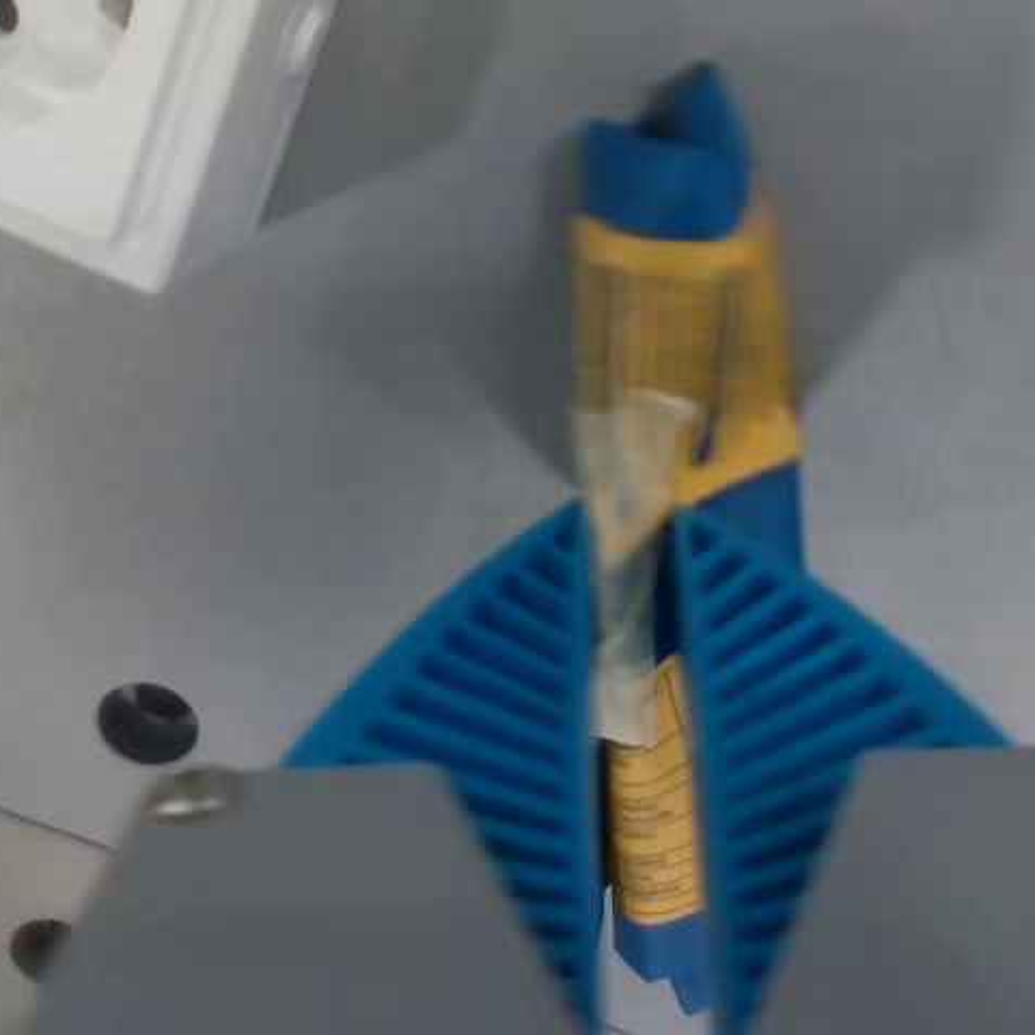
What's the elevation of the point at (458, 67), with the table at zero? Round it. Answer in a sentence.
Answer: The point at (458, 67) is 0cm above the table.
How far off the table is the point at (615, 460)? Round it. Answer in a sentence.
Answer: Relative to the table, the height of the point at (615, 460) is 4cm.
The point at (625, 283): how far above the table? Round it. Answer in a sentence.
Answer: Measured up from the table, the point at (625, 283) is at 4cm.
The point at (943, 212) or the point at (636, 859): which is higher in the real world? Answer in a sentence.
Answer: Of the point at (943, 212) and the point at (636, 859), the point at (636, 859) is higher.
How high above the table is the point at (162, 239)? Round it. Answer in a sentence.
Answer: The point at (162, 239) is 4cm above the table.
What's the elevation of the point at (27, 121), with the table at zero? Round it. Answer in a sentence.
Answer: Measured up from the table, the point at (27, 121) is at 4cm.
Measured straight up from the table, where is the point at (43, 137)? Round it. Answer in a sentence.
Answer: Measured up from the table, the point at (43, 137) is at 5cm.
